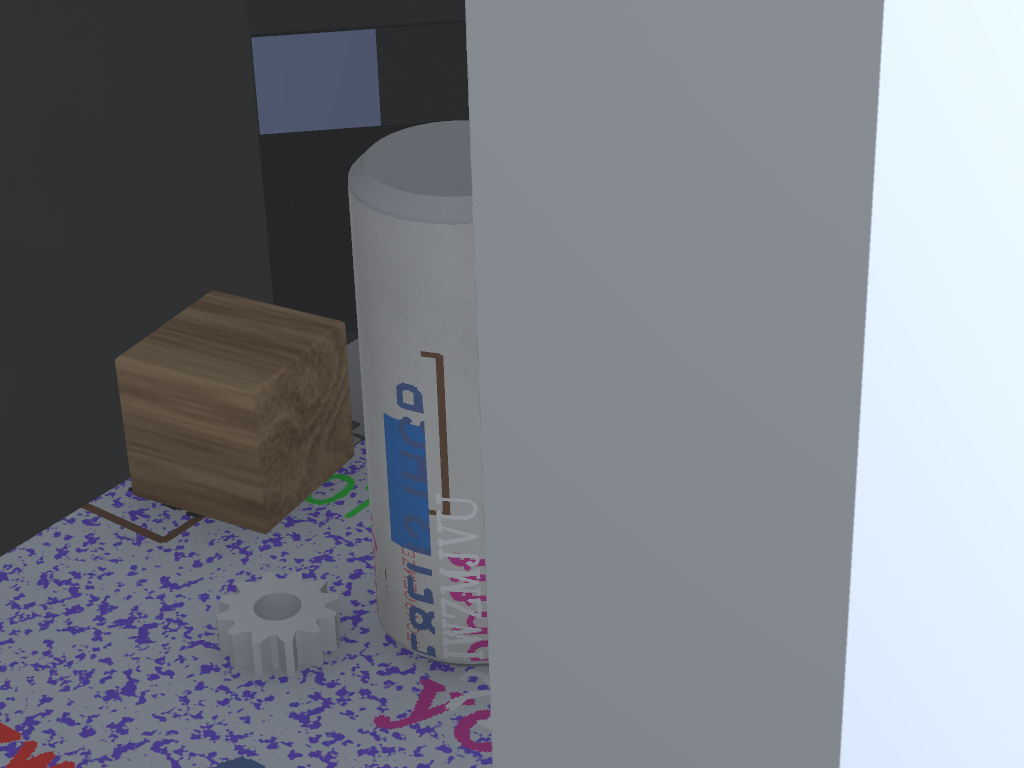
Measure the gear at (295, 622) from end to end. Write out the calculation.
Actual size ~ 3.2 cm
Edges: (217, 626), (339, 621)
Apparent size = sqrt((339 - 217)**2 + (626 - 621)**2) = 122 px
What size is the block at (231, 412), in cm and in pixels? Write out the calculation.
Actual size ~ 6.7 cm
Edges: (123, 420), (350, 404)
Apparent size = sqrt((350 - 123)**2 + (420 - 404)**2) = 228 px
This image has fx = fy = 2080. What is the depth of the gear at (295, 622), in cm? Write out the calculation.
Depth = focal length * actual size / apparent size = 2080 * 3.2 / 122 = 54.6 cm
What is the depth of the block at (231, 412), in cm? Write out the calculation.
Depth = focal length * actual size / apparent size = 2080 * 6.7 / 228 = 61.1 cm
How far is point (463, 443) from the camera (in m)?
0.50
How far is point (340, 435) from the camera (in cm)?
62.1
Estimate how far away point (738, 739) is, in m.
0.37
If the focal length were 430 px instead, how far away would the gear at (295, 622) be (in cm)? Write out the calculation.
Depth = focal length * actual size / apparent size = 430 * 3.2 / 122 = 11.3 cm
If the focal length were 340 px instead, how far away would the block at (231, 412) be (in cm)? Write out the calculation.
Depth = focal length * actual size / apparent size = 340 * 6.7 / 228 = 10.0 cm
